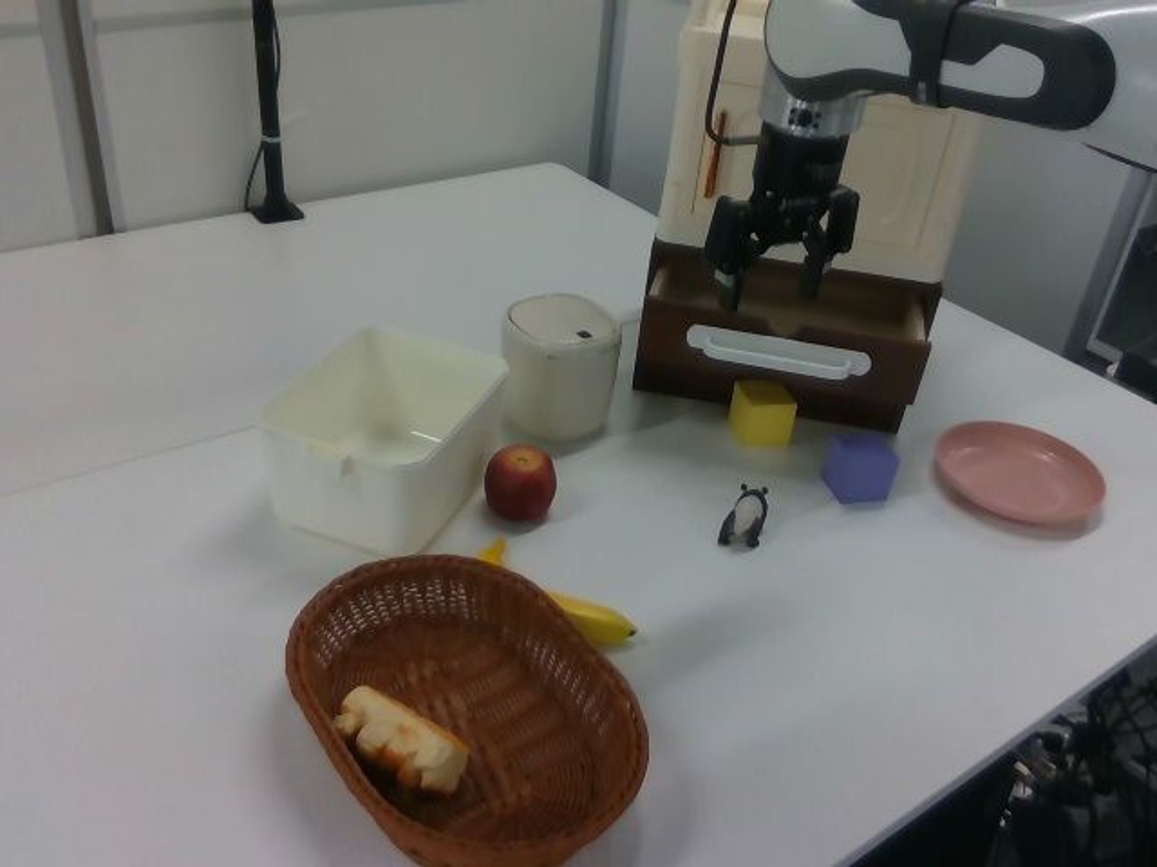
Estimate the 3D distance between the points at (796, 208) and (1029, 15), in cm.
32.3
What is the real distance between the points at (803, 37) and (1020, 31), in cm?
14.7
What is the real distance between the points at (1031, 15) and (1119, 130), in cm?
8.6
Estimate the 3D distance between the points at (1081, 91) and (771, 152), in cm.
32.0
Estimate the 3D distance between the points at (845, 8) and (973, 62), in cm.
9.9
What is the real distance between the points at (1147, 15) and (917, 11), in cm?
13.1
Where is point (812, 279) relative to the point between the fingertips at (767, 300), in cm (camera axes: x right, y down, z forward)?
4.3, -2.1, 0.5
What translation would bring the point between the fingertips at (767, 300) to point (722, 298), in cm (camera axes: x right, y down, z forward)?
-4.6, 0.2, -3.3
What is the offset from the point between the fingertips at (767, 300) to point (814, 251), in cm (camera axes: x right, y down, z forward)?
4.3, -4.5, -0.2
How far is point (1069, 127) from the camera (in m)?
0.65
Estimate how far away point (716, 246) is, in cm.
96.7
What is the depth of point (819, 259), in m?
1.01
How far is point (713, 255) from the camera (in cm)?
96.3
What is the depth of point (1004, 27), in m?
0.65
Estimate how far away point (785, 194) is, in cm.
93.0
